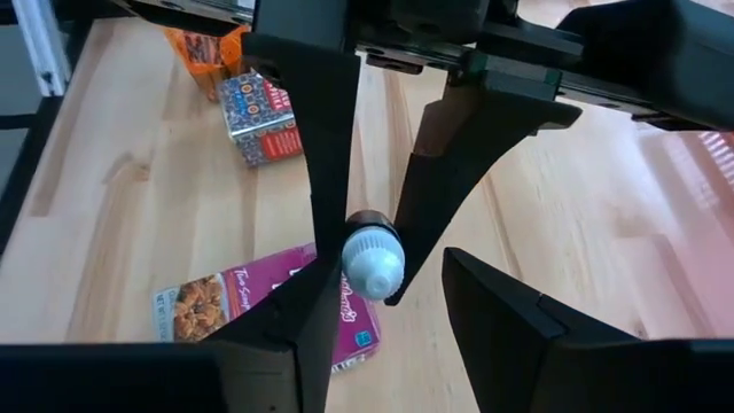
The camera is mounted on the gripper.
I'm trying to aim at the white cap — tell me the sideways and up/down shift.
Jog 0.008 m left and 0.009 m up.
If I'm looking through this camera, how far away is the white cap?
About 0.098 m from the camera.
